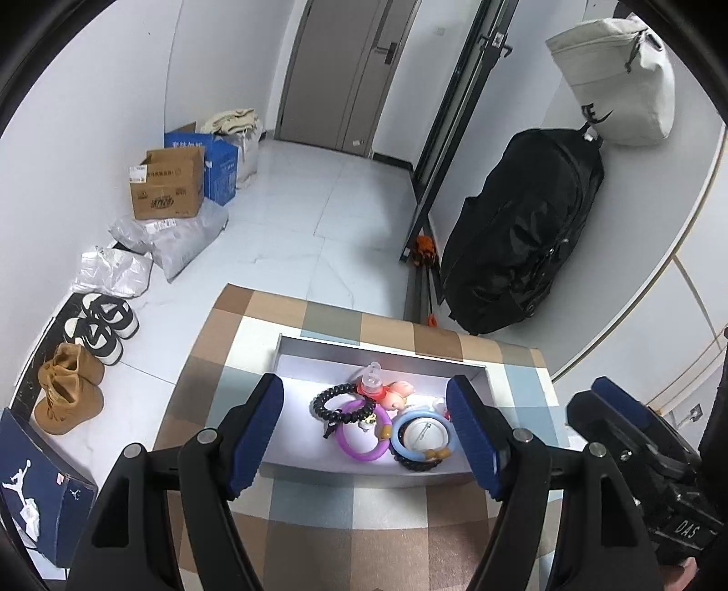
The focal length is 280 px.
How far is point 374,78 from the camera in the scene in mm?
1621

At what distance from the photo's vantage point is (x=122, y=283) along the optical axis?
0.634m

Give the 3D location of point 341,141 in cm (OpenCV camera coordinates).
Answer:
(-17.8, -140.9, 203.7)

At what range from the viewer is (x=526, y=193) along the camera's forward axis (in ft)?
1.272

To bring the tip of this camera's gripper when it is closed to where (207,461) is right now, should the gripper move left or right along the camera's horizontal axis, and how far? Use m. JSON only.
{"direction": "left", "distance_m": 0.042}

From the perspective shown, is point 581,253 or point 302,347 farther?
point 581,253

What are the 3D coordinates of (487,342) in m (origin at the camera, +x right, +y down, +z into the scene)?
(0.164, 0.042, 0.345)

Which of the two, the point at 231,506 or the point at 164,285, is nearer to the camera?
the point at 231,506

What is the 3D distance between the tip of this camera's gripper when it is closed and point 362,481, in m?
0.088

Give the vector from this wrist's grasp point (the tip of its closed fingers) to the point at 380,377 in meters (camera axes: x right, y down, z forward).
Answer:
(0.015, 0.022, 0.105)

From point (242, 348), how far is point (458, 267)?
45.7 cm

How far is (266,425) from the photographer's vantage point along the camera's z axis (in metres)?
0.089

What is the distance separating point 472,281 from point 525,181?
8.70 inches

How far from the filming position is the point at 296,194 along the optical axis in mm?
1359

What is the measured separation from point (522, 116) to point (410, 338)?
827 mm

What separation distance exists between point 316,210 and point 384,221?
349mm

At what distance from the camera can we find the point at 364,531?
0.539 feet

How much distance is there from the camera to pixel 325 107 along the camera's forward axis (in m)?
1.813

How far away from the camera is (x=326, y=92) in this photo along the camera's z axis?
1.723 metres

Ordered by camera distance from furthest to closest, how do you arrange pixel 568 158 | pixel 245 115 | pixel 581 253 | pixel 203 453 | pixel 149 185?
pixel 245 115 → pixel 149 185 → pixel 581 253 → pixel 568 158 → pixel 203 453

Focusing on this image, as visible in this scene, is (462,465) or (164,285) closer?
(462,465)

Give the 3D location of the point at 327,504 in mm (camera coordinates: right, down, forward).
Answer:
(-27, 147, 174)

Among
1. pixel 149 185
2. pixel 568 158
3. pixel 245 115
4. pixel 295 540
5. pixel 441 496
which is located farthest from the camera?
pixel 245 115

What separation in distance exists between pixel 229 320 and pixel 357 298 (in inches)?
27.66

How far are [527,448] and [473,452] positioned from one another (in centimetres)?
2.0

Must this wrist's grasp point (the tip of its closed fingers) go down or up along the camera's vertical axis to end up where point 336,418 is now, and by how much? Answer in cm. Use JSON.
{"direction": "down", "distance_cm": 4.7}

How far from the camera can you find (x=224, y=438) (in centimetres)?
6.9
